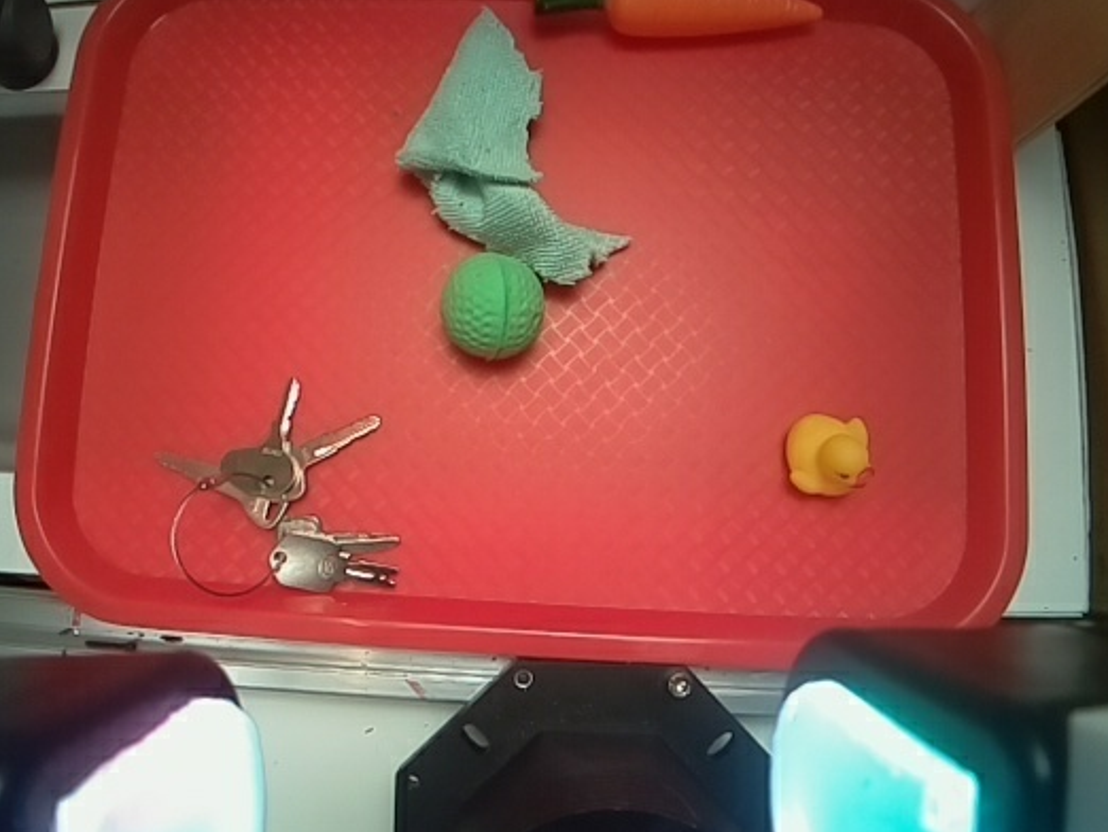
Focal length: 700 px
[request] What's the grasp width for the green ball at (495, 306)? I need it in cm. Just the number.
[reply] 4.3
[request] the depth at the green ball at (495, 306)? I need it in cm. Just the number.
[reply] 28.3
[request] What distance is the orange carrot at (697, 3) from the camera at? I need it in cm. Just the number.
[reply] 30.1
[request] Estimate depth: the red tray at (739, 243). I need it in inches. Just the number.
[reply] 12.2
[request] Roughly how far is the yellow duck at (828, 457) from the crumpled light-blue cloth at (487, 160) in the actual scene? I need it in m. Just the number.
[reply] 0.191
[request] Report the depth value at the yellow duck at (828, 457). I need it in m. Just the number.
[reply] 0.285
